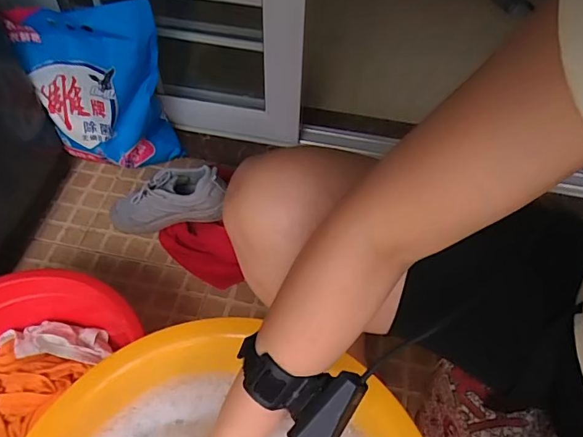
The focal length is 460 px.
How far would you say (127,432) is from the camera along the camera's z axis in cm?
47.2

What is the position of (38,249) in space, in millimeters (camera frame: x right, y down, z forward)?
(-531, 64, 968)

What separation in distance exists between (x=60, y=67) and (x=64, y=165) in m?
0.245

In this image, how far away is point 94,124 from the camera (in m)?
0.955

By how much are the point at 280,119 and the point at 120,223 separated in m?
0.437

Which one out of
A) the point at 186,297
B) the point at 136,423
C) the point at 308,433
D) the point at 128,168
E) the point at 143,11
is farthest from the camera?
the point at 128,168

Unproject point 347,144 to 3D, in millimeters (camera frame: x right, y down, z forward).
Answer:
(141, -185, 1169)

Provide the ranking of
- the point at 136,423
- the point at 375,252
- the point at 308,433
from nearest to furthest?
1. the point at 375,252
2. the point at 308,433
3. the point at 136,423

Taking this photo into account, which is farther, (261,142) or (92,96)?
(261,142)

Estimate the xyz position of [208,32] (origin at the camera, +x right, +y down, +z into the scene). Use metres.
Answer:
(-0.177, -0.396, 0.988)

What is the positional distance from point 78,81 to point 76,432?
702 mm

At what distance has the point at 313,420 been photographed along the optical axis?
1.176ft

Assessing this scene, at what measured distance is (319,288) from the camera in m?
0.339

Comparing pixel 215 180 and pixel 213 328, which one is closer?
pixel 213 328

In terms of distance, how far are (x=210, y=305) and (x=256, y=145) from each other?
0.446m

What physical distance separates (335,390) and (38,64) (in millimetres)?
875

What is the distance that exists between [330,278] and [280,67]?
785mm

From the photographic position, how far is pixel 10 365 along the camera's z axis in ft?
2.494

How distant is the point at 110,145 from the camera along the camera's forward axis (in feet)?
3.224

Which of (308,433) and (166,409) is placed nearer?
(308,433)

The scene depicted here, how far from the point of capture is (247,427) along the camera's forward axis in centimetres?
37.5

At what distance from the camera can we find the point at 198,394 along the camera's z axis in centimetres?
50.0

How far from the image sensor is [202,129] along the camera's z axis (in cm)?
115.8
